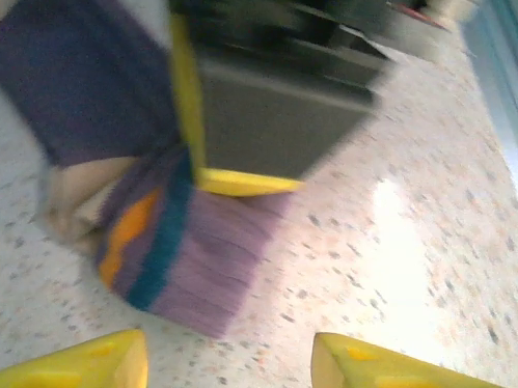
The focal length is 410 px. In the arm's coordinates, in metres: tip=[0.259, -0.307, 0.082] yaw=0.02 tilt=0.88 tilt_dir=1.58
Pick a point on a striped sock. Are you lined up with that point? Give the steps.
Striped sock: at (192, 254)
Going straight down, the gripper lands at: (226, 365)
Gap right in the picture ≈ -0.012 m
Gap up in the picture ≈ 0.034 m
Picture right, in the arm's axes = (cos(yaw), sin(yaw)) = (cos(0.02), sin(0.02)) = (1.000, 0.020)
Picture up, in the arm's axes = (-sin(yaw), cos(yaw)) = (-0.020, 1.000)
Move = gap right × picture right + gap up × picture up = -0.012 × (1.000, 0.020) + 0.034 × (-0.020, 1.000) = (-0.013, 0.034) m
Goal = tip + move = (0.259, -0.307) + (-0.013, 0.034) = (0.246, -0.273) m
Length of the move = √((-0.013)² + 0.034²) = 0.036 m
Lined up (within 0.02 m)? 0.036 ≥ 0.02, so no
